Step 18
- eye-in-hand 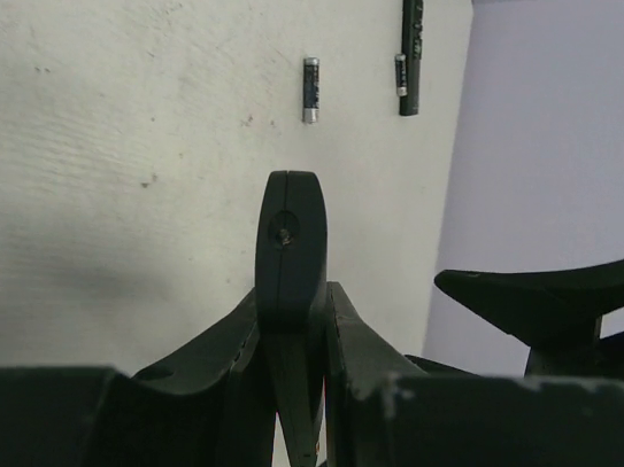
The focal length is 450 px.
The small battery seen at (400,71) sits 480mm from the camera.
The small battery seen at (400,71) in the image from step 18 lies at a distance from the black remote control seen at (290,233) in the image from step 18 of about 442mm.
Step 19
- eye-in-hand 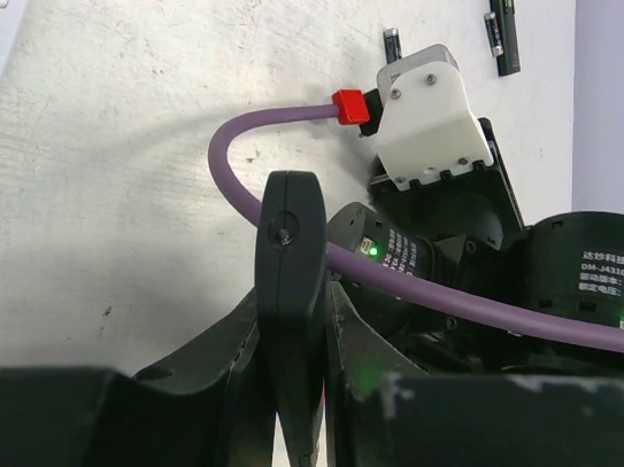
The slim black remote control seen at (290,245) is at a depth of 85mm.
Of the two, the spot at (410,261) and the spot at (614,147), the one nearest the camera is the spot at (410,261).
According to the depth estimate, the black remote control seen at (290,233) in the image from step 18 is 85mm from the camera.
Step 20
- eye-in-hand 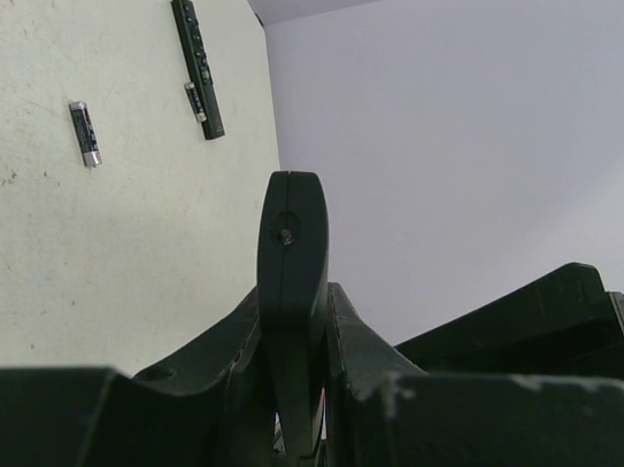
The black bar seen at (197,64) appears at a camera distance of 501mm.
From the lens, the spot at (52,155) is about 278mm away.
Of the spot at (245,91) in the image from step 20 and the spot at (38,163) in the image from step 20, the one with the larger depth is the spot at (245,91) in the image from step 20.
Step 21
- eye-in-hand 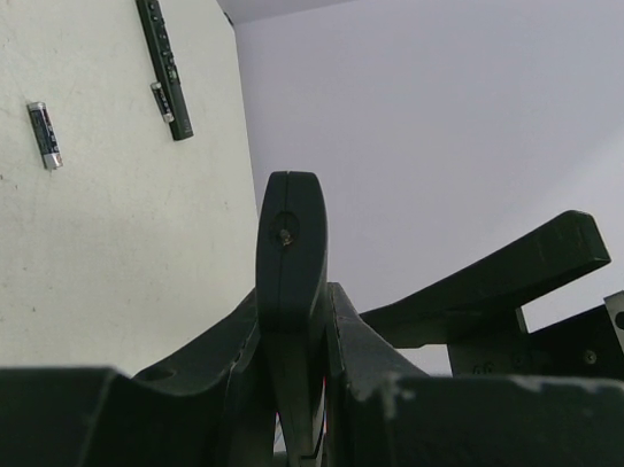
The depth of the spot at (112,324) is 346mm.
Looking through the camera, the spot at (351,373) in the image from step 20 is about 74mm away.
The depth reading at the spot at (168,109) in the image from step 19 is 192mm.
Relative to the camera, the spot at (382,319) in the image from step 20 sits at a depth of 839mm.
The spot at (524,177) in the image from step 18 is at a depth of 795mm.
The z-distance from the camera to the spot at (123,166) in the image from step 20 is 353mm.
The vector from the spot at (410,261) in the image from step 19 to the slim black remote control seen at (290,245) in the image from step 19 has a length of 119mm.
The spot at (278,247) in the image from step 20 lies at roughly 85mm from the camera.
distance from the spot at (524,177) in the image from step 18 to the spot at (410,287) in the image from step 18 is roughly 318mm
